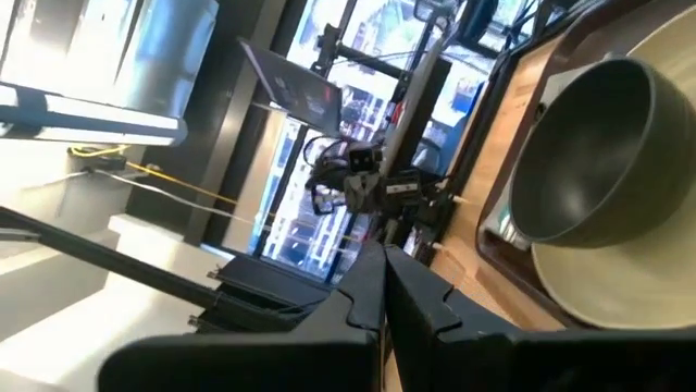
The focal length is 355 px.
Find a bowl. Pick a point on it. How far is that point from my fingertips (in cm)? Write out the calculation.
Where the fingertips would meet: pixel (389, 258), depth ≈ 10.9 cm
Bowl: pixel (587, 153), depth ≈ 30.8 cm
Forward = object depth - fingertip depth = 30.8 - 10.9 = 19.9 cm
Right of the fingertips ≈ 19.3 cm
Down from the fingertips ≈ -5.7 cm
Straight-line distance = sqrt(forward^2 + right^2 + down^2) = sqrt(19.9^2 + 19.3^2 + (-5.7)^2) = 28.3 cm
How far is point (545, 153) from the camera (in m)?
0.323
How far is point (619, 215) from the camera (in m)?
0.217
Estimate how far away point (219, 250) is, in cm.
375.2
